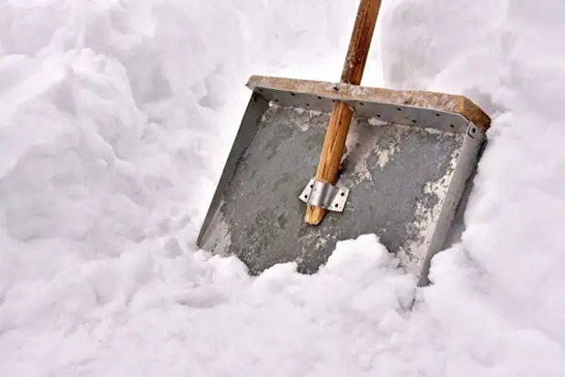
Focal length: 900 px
From the viewpoint of this photo, the metal clamp on handle near column 324, row 196 is 5 ft away.
From the viewpoint of this photo, the metal shovel blade near column 374, row 175 is 5 ft away.
From the viewpoint of this photo, the spot at column 405, row 144 is 5 ft away.
From the viewpoint of this photo, the spot at column 149, row 140 is 6 ft away.
From the viewpoint of this photo, the spot at column 129, row 304 is 5 ft away.
From the viewpoint of this photo, the spot at column 418, row 285 is 5 ft away.
